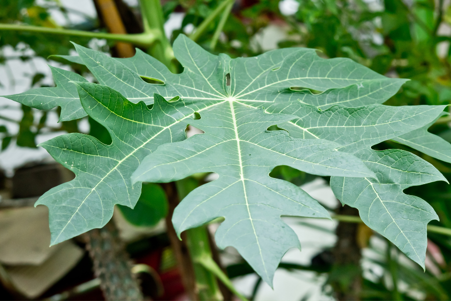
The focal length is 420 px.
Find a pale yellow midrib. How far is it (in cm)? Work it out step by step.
Position in the image: (242, 178)
Endpoints: (230, 100), (267, 276)
Size in pixels = sqrt((267 - 230)^2 + (276 - 100)^2) = 180 px
Real size: about 18.0 cm
Depth = focal length * real size / size in pixels = 420 * 18.0 / 180 = 42.0 cm
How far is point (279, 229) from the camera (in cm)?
37.8
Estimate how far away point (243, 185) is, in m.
0.413
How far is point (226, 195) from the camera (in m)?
0.402
